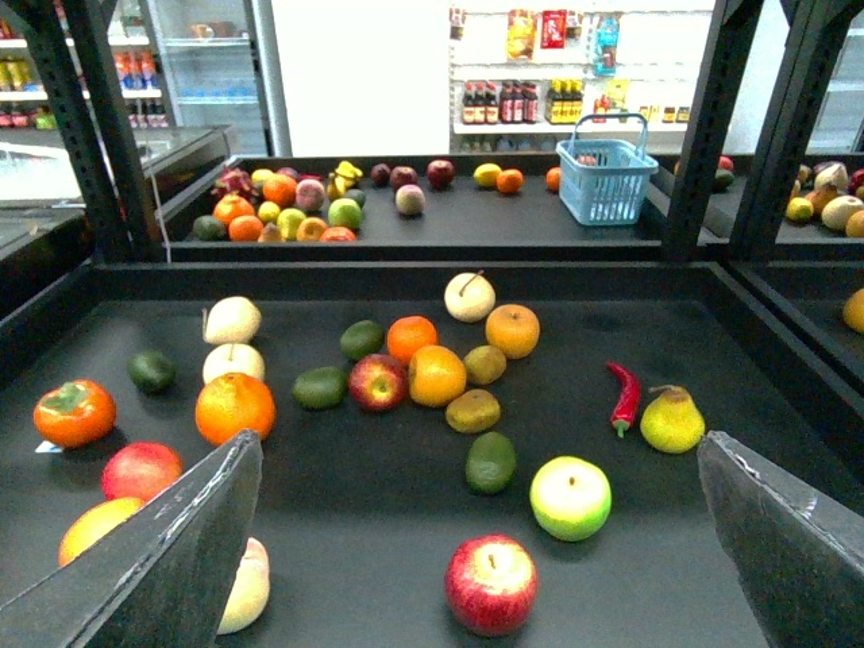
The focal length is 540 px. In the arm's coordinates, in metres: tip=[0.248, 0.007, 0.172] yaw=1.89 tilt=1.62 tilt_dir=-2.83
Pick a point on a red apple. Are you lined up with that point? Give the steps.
Red apple: pixel (493, 585)
Going straight down, the gripper lands: below the image
Error right in the image ~ 0.034 m
Error up in the image ~ 0.227 m
Image right, in the arm's axes = (cos(yaw), sin(yaw)) = (cos(1.89), sin(1.89)) = (-0.314, 0.949)
Image up, in the arm's axes = (-sin(yaw), cos(yaw)) = (-0.949, -0.314)
Move = error right * image right + error up * image up = 0.034 * (-0.314, 0.949) + 0.227 * (-0.949, -0.314) = (-0.226, -0.039) m
Target = tip + move = (0.248, 0.007) + (-0.226, -0.039) = (0.022, -0.032) m
Length of the move = sqrt((-0.226)**2 + (-0.039)**2) = 0.229 m
Lined up (within 0.02 m)? 0.229 >= 0.02, so no
